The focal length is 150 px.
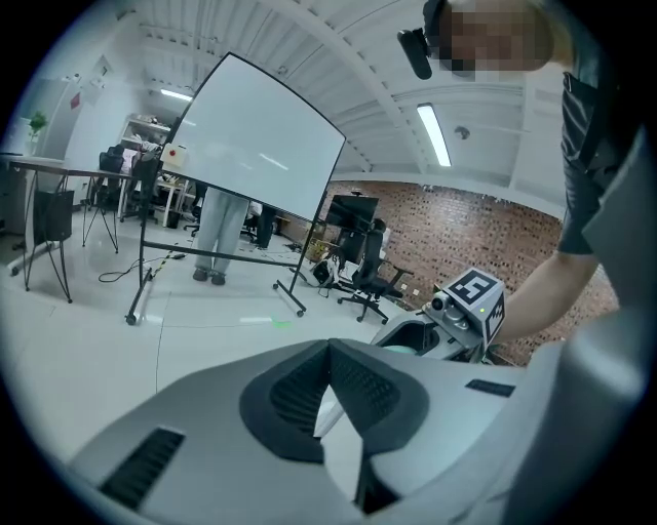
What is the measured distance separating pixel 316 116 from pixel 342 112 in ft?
8.570

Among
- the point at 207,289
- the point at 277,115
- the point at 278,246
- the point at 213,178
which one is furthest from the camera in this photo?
the point at 278,246

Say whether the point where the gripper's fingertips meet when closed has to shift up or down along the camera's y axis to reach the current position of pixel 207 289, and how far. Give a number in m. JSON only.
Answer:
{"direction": "down", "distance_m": 0.340}

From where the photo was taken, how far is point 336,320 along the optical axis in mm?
2066

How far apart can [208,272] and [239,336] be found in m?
1.070

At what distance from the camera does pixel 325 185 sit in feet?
5.852

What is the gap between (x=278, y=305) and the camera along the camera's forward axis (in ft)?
6.166

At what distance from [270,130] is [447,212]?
4.104m

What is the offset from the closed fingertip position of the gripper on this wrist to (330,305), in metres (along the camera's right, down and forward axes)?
(-0.057, 0.757, 2.357)

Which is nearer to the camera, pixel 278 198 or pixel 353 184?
pixel 278 198

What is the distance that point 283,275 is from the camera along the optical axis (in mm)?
2957

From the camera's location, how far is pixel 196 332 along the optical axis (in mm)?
915

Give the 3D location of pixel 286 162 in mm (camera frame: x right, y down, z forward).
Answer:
(-461, -935, 1380)

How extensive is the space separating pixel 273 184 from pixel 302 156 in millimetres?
443

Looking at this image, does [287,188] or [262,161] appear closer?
[262,161]

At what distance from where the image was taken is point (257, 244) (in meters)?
4.276

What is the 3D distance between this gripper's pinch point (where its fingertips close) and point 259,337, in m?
1.471

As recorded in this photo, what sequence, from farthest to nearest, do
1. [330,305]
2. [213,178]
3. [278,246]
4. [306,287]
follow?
[278,246] > [306,287] > [330,305] > [213,178]

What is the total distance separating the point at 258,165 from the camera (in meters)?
1.214

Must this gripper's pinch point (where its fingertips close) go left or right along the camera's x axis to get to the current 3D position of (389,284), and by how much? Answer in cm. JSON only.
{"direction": "right", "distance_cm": 84.9}

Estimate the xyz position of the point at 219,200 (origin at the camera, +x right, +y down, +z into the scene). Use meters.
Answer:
(-1.251, -0.609, 1.427)

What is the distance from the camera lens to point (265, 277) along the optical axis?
2.505m

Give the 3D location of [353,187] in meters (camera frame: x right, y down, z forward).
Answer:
(0.780, -2.611, 5.569)

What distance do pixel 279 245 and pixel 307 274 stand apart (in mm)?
3076

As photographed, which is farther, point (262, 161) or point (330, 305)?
point (330, 305)

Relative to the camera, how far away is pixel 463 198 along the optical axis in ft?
10.084

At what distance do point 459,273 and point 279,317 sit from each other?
3.804 m
